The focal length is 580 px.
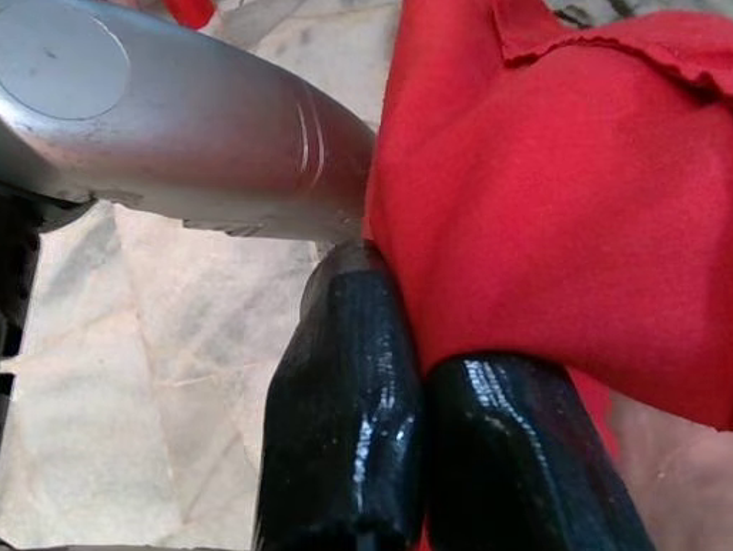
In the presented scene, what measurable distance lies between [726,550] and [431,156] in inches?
18.04

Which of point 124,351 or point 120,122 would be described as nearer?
point 120,122

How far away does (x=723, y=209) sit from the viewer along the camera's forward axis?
0.063 m

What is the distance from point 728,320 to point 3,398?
0.231 metres

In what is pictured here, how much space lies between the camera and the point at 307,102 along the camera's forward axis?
11.01 inches

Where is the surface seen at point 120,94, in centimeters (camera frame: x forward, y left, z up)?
(20.9, 9.2, 6.7)

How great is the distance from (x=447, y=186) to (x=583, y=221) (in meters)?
0.017

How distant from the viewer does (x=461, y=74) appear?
110 mm

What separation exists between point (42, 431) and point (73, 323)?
172mm

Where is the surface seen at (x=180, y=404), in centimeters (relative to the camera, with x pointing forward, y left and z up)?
(81.8, 27.1, -18.7)

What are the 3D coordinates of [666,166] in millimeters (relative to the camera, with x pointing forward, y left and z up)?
(67, -34, 12)

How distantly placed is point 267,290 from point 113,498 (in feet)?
1.221

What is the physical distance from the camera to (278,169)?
26.6cm

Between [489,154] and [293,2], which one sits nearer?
[489,154]

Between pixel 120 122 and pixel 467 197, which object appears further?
pixel 120 122

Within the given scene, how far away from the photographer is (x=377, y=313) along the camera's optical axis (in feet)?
0.202

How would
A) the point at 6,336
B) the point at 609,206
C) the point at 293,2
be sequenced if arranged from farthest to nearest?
1. the point at 293,2
2. the point at 6,336
3. the point at 609,206

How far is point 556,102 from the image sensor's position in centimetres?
7.5

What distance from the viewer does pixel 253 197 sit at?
0.268 metres

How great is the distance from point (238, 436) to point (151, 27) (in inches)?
25.68

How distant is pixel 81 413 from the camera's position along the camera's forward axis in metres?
0.850

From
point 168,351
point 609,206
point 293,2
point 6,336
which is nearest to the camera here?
point 609,206

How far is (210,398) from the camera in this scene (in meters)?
0.810
